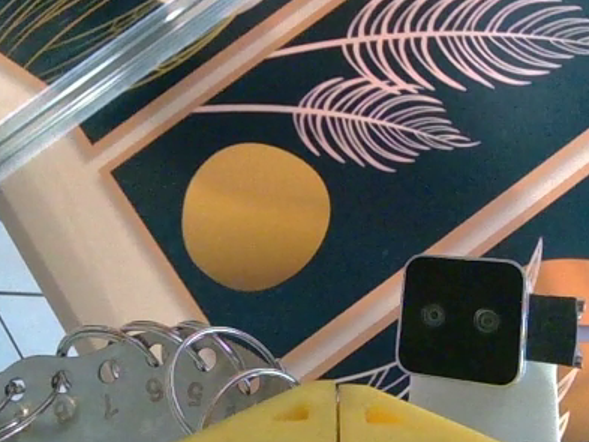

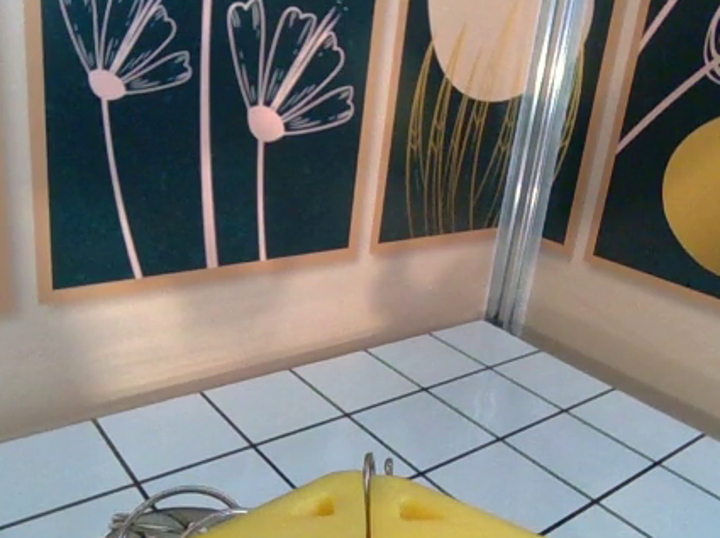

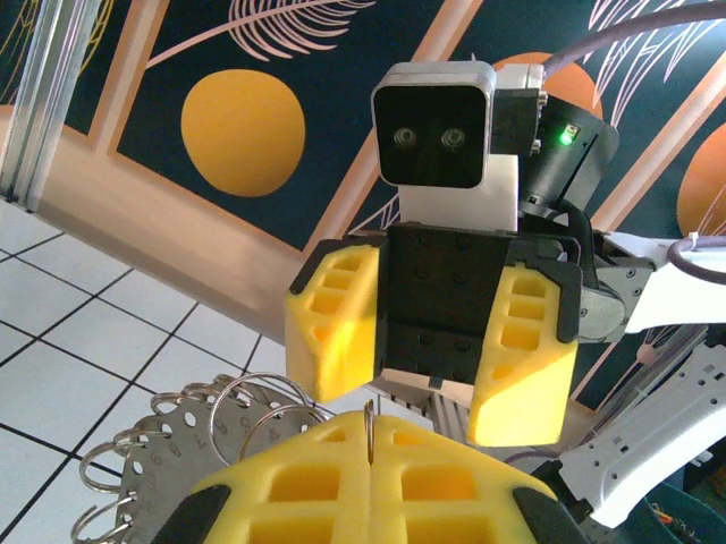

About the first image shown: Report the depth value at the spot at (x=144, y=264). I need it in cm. 72.4
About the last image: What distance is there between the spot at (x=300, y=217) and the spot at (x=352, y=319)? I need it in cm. 55.1
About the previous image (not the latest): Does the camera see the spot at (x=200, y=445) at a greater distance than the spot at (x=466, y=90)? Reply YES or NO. NO
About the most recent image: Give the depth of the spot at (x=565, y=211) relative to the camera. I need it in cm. 25.5
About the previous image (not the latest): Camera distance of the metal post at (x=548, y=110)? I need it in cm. 82.9
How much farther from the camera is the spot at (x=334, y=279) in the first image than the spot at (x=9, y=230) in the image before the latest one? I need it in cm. 18.3
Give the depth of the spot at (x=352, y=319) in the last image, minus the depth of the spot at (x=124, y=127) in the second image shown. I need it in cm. -38.5
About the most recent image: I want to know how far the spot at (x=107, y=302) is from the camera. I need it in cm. 53.9
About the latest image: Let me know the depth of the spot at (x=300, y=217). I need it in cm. 68.4
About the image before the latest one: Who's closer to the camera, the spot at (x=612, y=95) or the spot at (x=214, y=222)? spot at (x=214, y=222)
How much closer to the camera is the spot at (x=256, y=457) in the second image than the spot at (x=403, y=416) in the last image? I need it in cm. 14.6
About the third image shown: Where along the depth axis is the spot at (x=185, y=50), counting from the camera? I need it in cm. 59.9
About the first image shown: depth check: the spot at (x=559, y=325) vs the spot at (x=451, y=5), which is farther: spot at (x=451, y=5)
